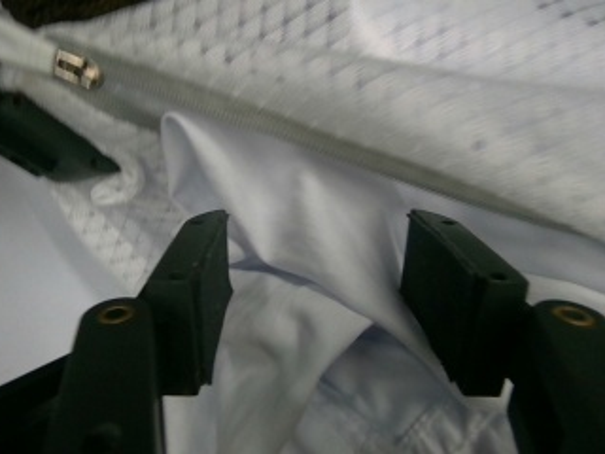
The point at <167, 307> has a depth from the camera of 7 centimeters.
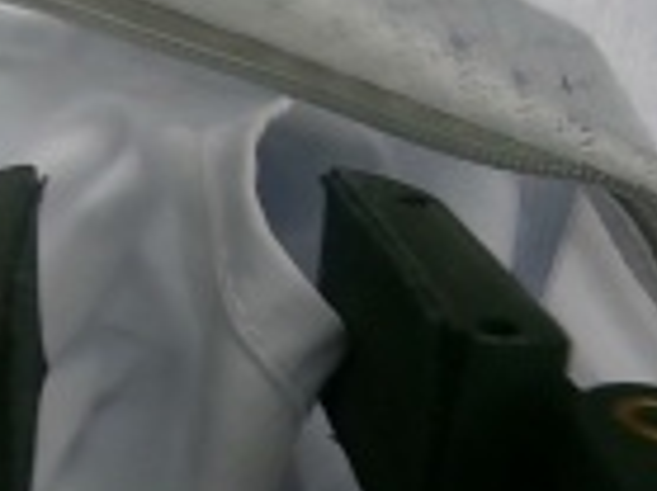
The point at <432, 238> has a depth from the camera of 9 centimeters.
